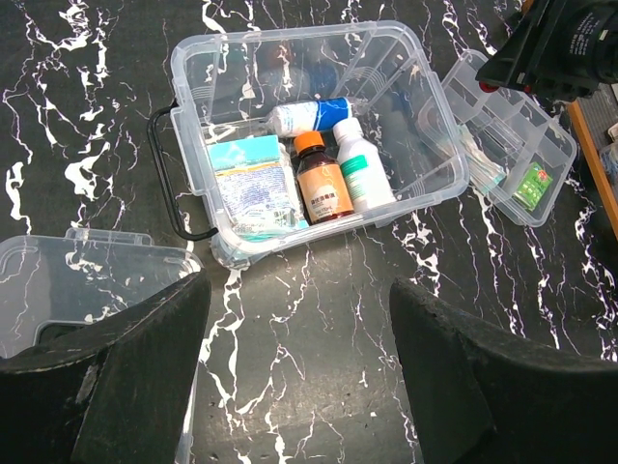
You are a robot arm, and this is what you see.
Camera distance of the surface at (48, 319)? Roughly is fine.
31 cm
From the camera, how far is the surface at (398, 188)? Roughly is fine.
42 cm
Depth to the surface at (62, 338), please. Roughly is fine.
8 cm
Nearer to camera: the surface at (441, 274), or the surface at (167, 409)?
The surface at (167, 409)
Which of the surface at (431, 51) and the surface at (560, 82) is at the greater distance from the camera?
The surface at (431, 51)
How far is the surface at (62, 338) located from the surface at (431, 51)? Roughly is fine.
54 cm
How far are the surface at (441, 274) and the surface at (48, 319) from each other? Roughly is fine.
39 cm
